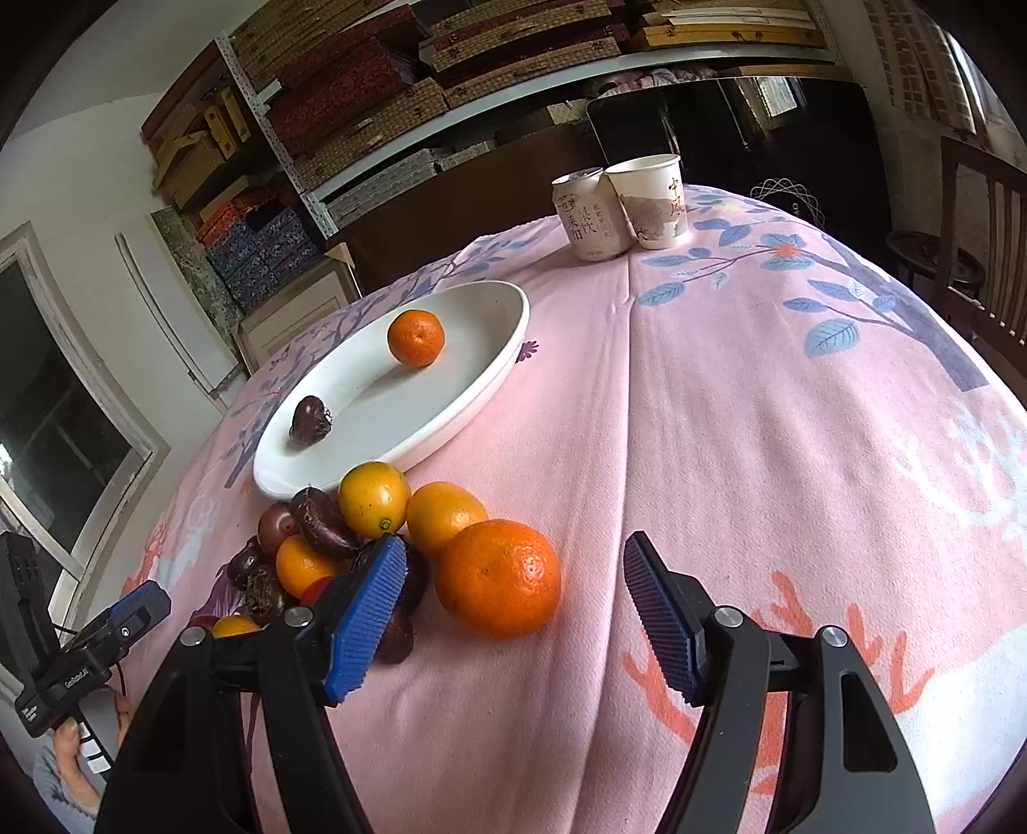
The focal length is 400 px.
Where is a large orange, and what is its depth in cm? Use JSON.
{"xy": [497, 580], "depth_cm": 12.6}
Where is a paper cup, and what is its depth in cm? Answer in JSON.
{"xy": [647, 183], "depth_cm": 27.7}
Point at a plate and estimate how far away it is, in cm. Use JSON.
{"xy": [393, 412], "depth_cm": 29.1}
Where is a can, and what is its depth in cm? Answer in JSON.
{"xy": [586, 201], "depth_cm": 31.7}
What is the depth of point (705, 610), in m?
0.07
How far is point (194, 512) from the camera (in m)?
0.35
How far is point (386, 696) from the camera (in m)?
0.14
